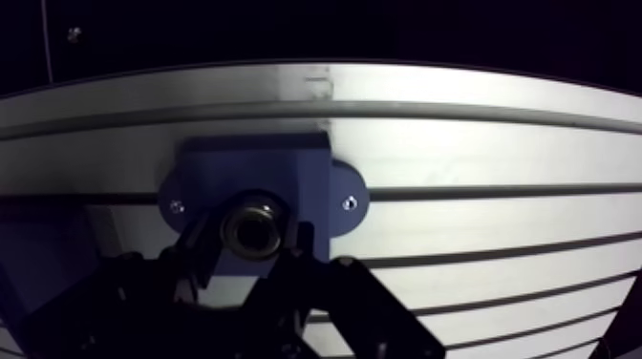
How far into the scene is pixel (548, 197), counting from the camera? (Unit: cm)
Around 21.6cm.

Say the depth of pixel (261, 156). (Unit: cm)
Around 17.0cm.

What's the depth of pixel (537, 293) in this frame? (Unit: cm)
Around 26.2cm.

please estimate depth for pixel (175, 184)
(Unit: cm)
Around 19.1cm.

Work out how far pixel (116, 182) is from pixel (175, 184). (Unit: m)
Around 0.044m.

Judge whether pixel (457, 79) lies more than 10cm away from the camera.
Yes.

